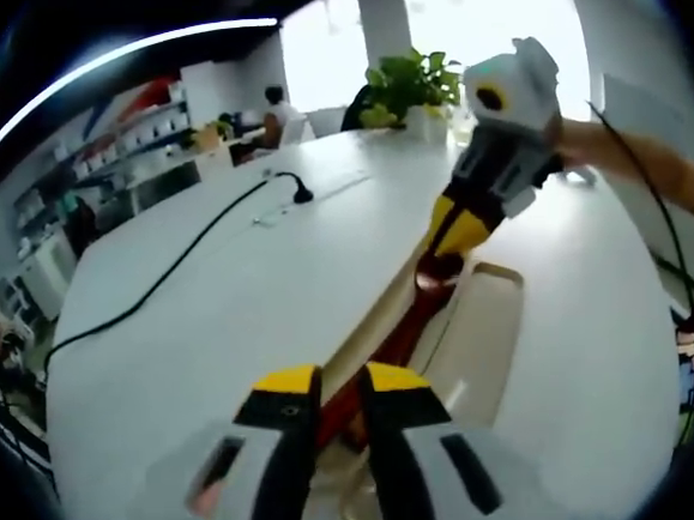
- Range to the spot at pixel (469, 159)? (Unit: centimetres) Reply in plain English.
- Looks like 18.8 centimeters.
- Which one is more distant from the lens: the spot at pixel (199, 140) or the spot at pixel (265, 165)? Reply in plain English.
- The spot at pixel (199, 140) is farther.
- camera to the spot at pixel (285, 300) distance pls
(Unit: centimetres) Reply in plain English.
- Its depth is about 22.5 centimeters.
- State how much farther from the camera the spot at pixel (444, 355) is than the spot at pixel (277, 395). (Unit: centimetres) Reply in plain English.
- Roughly 7.1 centimeters.
- Distance between the spot at pixel (469, 159) and the spot at pixel (265, 165) please
(Unit: centimetres) Reply in plain English.
- Roughly 70.1 centimeters in a straight line.
